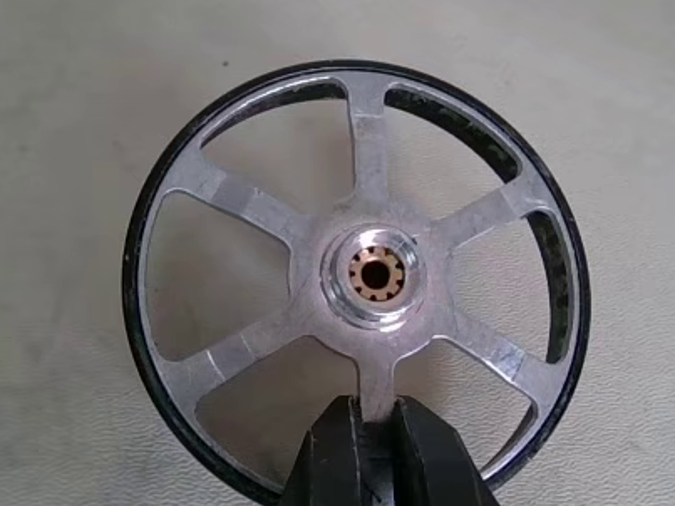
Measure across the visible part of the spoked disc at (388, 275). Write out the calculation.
Actual size ≈ 7.1 cm
Edge pixels: (122, 297), (585, 259)
Size in the image = √((585 - 122)² + (297 - 259)²) = 465 px
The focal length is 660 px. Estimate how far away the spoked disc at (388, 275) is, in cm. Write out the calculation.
Depth = focal length · actual size / size in the image = 660 · 7.1 / 465 = 10.1 cm
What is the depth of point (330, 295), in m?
0.098
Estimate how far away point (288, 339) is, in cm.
9.8
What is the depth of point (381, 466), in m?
0.095
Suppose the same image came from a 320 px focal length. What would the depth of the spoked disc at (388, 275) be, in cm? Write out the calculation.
Depth = focal length · actual size / size in the image = 320 · 7.1 / 465 = 4.9 cm
